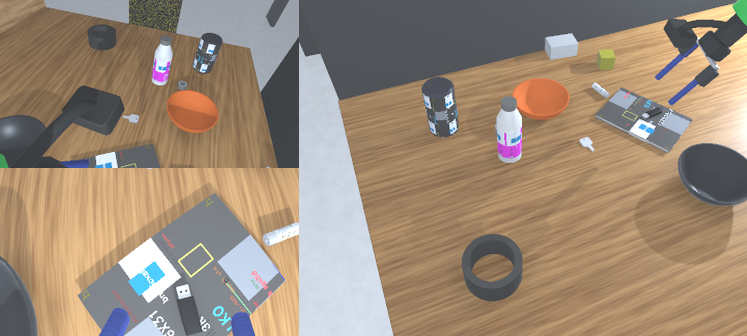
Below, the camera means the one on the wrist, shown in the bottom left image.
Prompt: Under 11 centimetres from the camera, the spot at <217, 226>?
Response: No.

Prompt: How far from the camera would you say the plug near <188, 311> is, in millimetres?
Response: 196 millimetres.

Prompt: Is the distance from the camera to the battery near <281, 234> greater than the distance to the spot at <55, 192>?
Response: No.

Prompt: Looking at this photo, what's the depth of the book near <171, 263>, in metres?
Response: 0.215 metres.

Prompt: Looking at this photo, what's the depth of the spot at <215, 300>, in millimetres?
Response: 204 millimetres.

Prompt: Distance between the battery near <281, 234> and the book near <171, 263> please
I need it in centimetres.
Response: 12.7 centimetres.

